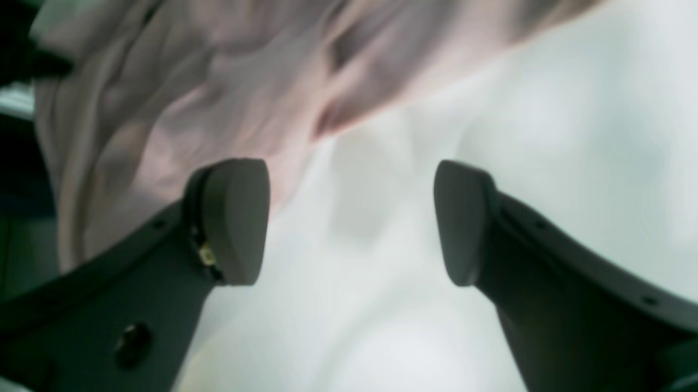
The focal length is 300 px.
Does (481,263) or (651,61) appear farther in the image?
(651,61)

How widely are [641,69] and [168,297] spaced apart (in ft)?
0.65

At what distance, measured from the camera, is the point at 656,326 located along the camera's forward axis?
0.145 feet

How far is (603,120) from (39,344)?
7.65 inches

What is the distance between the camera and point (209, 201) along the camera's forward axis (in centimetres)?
7.4

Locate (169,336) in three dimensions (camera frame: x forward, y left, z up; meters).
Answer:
(0.068, 0.041, -0.032)

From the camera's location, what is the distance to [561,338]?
0.06 meters

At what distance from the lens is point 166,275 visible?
6.7 centimetres

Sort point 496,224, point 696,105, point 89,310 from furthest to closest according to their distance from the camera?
1. point 696,105
2. point 496,224
3. point 89,310

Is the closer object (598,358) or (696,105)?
(598,358)

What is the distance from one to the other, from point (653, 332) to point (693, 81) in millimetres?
141

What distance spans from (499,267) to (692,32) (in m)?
0.14

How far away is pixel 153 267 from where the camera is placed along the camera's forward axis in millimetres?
63

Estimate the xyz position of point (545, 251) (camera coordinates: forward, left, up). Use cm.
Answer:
(6.1, -4.0, -1.1)

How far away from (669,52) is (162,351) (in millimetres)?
211

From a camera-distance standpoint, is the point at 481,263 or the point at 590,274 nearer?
the point at 590,274

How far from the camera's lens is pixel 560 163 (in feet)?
0.46

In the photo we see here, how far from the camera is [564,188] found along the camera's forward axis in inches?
5.46

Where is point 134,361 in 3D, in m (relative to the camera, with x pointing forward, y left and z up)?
(0.060, 0.043, -0.034)

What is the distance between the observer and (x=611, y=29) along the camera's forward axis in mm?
134

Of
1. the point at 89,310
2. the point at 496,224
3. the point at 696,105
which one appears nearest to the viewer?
the point at 89,310

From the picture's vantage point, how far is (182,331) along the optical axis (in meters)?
0.07

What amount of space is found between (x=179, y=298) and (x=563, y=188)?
0.519 ft
